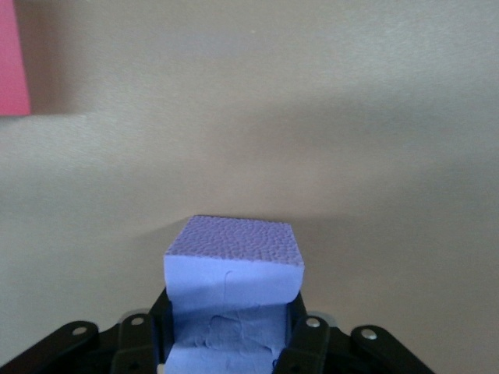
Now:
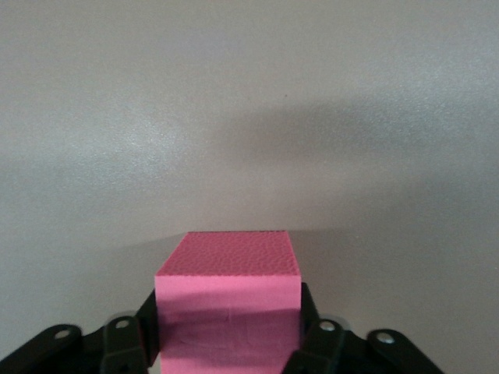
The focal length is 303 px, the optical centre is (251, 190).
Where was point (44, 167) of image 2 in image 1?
out of view
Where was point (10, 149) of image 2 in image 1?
out of view
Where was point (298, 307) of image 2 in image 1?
on the gripper
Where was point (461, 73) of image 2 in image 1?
out of view
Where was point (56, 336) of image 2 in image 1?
on the gripper
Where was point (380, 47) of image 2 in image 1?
out of view
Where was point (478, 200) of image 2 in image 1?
out of view
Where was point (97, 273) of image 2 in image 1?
out of view
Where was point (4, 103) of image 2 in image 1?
out of view
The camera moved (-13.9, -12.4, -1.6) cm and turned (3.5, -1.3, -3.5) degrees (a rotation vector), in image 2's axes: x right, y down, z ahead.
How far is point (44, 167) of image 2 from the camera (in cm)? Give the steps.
Match in image 1: out of view, so can't triangulate
Estimated depth ~ 17.5 cm
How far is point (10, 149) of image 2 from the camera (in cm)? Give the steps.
Match in image 1: out of view, so can't triangulate
Estimated depth ~ 17.3 cm
